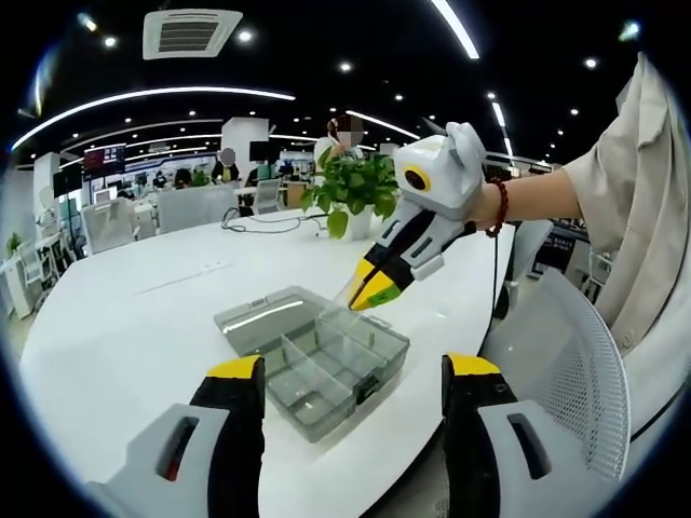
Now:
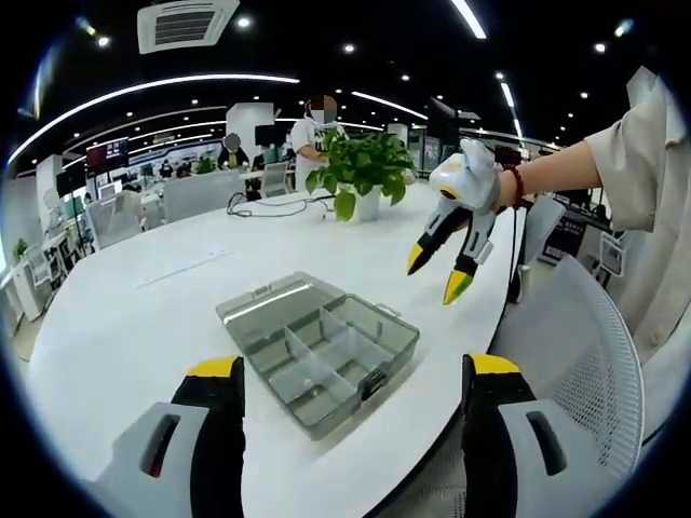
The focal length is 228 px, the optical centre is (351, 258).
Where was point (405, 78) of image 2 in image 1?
[399, 98]
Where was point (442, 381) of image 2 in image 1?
[432, 387]
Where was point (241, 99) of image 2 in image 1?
[237, 114]
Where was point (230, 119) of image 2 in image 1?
[226, 133]
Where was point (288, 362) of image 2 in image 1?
[286, 368]
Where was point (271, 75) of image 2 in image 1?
[268, 90]
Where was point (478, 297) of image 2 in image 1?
[466, 308]
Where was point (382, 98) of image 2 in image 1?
[375, 118]
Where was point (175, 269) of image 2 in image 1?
[171, 279]
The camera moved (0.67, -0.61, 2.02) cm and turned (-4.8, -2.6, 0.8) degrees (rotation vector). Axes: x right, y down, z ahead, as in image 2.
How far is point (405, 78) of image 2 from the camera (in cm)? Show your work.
Same point in image 1: (399, 98)
Lens distortion: too large to triangulate
Depth ≈ 355.7 cm
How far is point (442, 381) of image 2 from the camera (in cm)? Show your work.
Same point in image 1: (432, 387)
Lens distortion: too large to triangulate
Depth ≈ 22.1 cm
